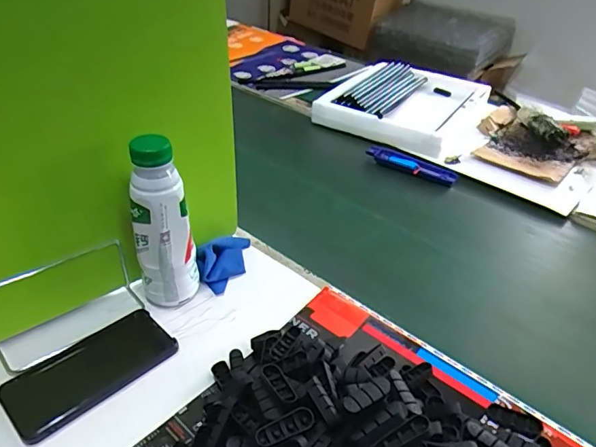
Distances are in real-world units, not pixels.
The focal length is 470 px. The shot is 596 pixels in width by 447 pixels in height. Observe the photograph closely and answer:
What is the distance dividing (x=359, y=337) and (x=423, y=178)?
412mm

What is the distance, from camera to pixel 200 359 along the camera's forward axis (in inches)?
19.25

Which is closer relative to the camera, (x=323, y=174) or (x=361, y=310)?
(x=361, y=310)

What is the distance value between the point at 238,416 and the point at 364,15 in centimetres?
268.6

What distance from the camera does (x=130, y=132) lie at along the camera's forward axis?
46.3 cm

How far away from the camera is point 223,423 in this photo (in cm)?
39.1

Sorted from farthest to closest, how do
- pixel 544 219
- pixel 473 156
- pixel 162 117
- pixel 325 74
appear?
pixel 325 74
pixel 473 156
pixel 544 219
pixel 162 117

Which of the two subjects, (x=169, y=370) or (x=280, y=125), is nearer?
(x=169, y=370)

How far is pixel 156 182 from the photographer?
1.545 ft

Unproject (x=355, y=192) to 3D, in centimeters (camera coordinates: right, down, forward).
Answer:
(9.7, -5.2, 78.6)

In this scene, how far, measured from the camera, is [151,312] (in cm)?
54.9

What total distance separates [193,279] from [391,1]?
2412mm

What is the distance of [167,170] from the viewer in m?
0.47

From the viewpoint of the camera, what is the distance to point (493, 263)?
71.1 cm

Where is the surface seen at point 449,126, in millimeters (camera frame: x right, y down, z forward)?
(315, -201, 970)

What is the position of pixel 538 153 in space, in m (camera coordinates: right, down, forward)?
(0.479, -0.140, 0.928)

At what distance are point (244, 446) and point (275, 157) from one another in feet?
1.93

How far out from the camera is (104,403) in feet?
1.48

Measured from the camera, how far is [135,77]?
341mm

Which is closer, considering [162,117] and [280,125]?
[162,117]

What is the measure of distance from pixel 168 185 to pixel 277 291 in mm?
191

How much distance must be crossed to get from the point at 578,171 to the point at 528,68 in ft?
5.12

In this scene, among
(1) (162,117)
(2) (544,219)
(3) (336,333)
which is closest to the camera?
(1) (162,117)
